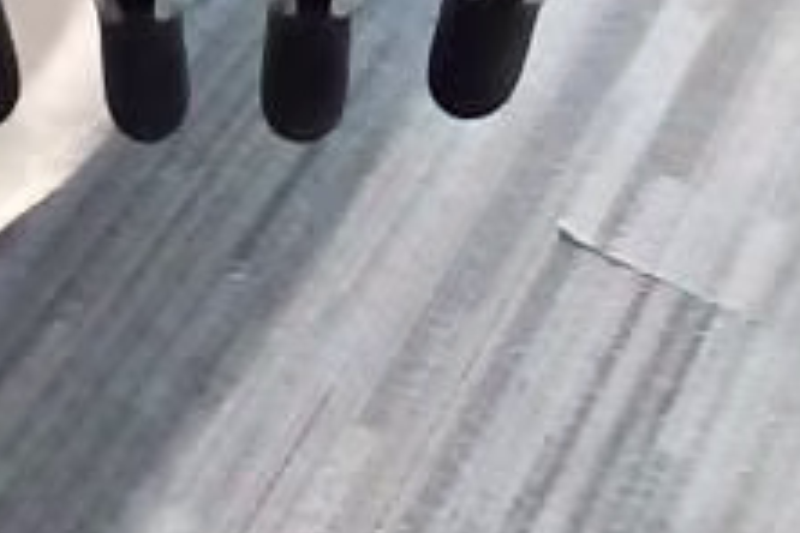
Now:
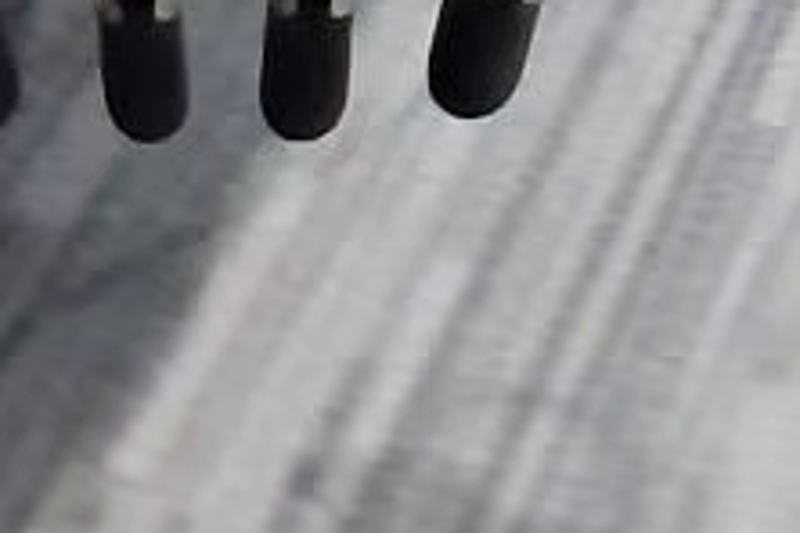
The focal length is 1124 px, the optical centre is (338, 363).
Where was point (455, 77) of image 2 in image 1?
on the gripper
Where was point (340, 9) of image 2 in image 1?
on the gripper
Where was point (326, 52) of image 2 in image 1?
on the gripper
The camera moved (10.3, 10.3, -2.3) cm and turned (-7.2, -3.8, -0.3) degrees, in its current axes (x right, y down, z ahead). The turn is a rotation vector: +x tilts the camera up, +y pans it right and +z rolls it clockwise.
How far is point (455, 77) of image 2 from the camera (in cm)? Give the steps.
Same point in image 1: it moves with the camera, so can't triangulate
Depth by eye ≈ 19.2 cm
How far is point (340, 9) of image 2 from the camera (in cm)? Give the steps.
Same point in image 1: it moves with the camera, so can't triangulate
Depth by eye ≈ 17.3 cm
